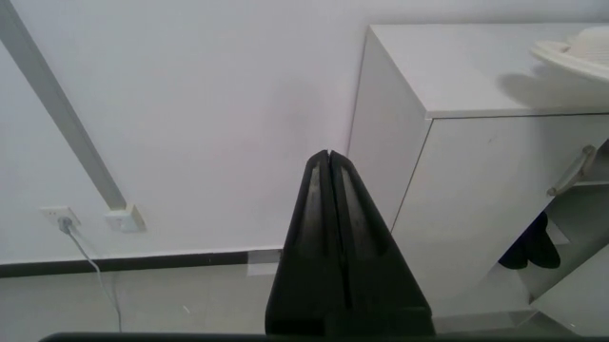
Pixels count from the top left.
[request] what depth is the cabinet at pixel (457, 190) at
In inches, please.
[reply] 14.8in
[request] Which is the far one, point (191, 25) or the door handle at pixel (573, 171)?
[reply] point (191, 25)
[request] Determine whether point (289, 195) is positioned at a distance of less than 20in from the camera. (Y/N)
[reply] N
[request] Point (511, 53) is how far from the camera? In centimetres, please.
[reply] 39.4cm
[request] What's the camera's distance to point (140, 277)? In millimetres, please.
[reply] 914mm
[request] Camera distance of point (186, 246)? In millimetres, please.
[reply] 873mm
